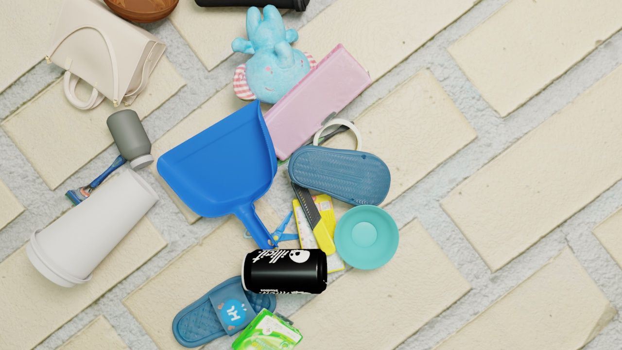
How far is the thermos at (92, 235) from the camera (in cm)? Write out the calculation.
Edge pixels: (38, 271), (155, 192)
Physical span across the view ≈ 26.5 cm
Span in pixels = sqrt((155 - 38)^2 + (271 - 192)^2) = 141 px
Focal length ≈ 450 px
Depth = focal length * physical span / span in pixels = 450 * 26.5 / 141 = 84.6 cm
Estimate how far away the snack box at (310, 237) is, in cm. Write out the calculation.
Edge pixels: (313, 196), (328, 273)
Physical span across the view ≈ 15.2 cm
Span in pixels = sqrt((328 - 313)^2 + (273 - 196)^2) = 78 px
Depth = focal length * physical span / span in pixels = 450 * 15.2 / 78 = 87.7 cm
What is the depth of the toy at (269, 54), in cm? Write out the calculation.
Edge pixels: (272, 5), (272, 104)
Physical span across the view ≈ 18.3 cm
Span in pixels = 104 - 5 = 99 px
Depth = focal length * physical span / span in pixels = 450 * 18.3 / 99 = 83.2 cm
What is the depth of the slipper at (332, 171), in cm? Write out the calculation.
Edge pixels: (288, 168), (390, 183)
Physical span across the view ≈ 19.4 cm
Span in pixels = sqrt((390 - 288)^2 + (183 - 168)^2) = 103 px
Depth = focal length * physical span / span in pixels = 450 * 19.4 / 103 = 84.8 cm
